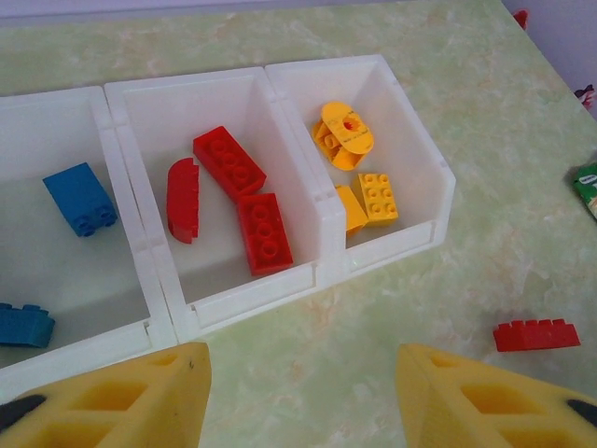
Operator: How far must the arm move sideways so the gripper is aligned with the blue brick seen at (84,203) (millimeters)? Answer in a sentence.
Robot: The left/right gap between the gripper fingers and the blue brick seen at (84,203) measures 158 millimeters left.
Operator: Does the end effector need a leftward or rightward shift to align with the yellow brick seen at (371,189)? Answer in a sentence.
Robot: The side of the gripper that the yellow brick seen at (371,189) is on is the right.
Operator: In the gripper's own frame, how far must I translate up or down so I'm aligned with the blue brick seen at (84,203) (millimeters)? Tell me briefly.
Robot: You'd move 42 millimeters down.
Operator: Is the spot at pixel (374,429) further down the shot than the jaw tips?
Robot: Yes.
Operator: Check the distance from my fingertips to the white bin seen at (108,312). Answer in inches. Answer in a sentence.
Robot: Right now, the white bin seen at (108,312) is 8.8 inches from the gripper tips.
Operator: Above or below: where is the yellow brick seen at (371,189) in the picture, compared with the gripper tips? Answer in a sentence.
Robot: In the picture, the yellow brick seen at (371,189) is above the gripper tips.
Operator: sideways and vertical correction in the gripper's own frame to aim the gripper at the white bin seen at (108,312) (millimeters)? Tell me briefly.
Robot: Move the gripper 143 millimeters left and 114 millimeters down.
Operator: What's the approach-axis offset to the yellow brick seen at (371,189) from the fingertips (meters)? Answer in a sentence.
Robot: Only counting the approach direction, the yellow brick seen at (371,189) is forward of the fingertip plane by 0.253 meters.
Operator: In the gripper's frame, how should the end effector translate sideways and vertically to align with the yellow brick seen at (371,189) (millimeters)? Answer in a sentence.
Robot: It's 63 millimeters right and 69 millimeters down in the gripper's frame.
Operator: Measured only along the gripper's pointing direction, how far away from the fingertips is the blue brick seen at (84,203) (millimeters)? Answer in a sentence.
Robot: In the pointing direction, the distance still to close between the jaws and the blue brick seen at (84,203) is 164 millimeters.
